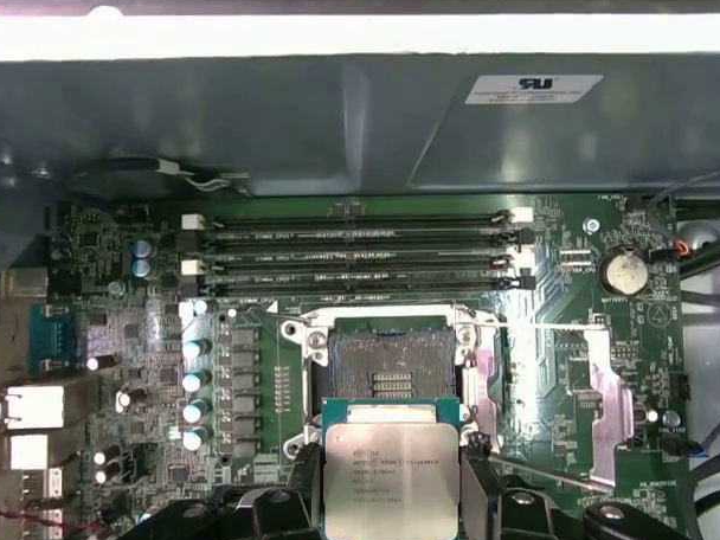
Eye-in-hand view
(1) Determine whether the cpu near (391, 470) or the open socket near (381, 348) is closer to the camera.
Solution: The cpu
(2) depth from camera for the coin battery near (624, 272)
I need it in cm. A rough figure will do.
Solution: About 22 cm
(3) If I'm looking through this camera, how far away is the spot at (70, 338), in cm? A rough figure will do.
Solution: About 22 cm
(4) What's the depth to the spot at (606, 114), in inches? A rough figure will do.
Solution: About 5 in
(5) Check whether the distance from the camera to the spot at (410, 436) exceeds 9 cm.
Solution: Yes
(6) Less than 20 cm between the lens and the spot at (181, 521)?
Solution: Yes
